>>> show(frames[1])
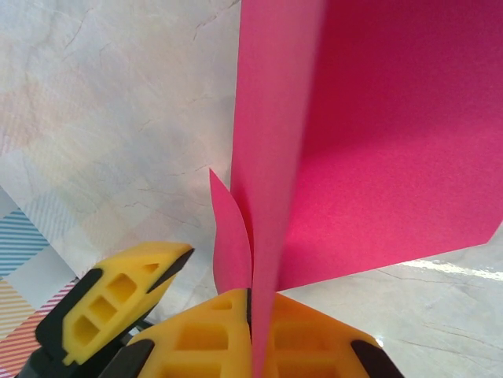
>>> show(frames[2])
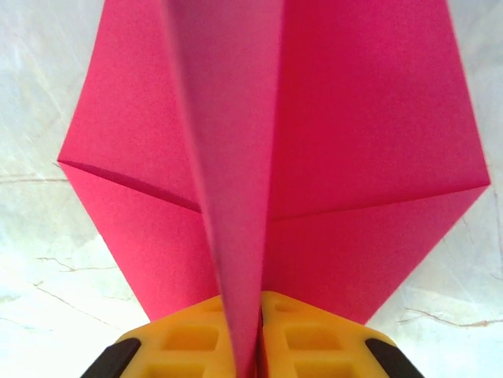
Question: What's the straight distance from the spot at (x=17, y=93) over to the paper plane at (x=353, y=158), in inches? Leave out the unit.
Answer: 3.5

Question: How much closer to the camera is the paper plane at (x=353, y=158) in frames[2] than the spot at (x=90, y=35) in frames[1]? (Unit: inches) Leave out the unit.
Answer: 3.0

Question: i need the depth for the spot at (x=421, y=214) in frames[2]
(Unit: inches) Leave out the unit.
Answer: 3.3

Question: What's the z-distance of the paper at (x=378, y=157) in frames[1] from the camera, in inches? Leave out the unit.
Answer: 4.0

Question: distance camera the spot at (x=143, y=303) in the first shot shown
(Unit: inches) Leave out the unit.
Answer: 5.8

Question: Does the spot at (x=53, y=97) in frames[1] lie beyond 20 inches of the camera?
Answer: No.

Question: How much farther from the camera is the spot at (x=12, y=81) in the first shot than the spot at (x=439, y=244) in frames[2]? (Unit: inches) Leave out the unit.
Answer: 5.8

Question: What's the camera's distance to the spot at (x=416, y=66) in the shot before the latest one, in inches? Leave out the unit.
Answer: 3.2

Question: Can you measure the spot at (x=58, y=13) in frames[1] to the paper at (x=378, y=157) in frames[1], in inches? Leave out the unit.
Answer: 6.7

